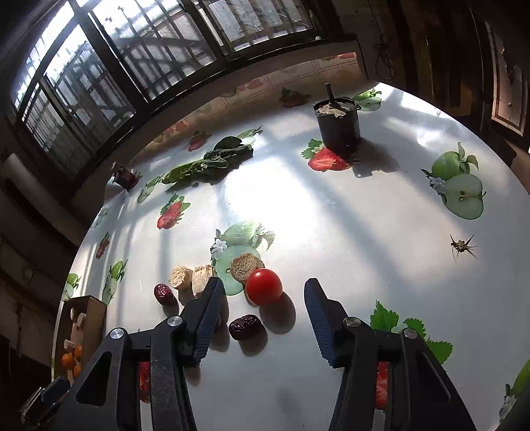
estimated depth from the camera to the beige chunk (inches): 7
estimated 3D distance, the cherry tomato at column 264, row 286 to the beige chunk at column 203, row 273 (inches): 3
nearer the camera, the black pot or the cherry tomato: cherry tomato
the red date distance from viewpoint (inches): 6
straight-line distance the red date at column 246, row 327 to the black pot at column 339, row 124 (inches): 10
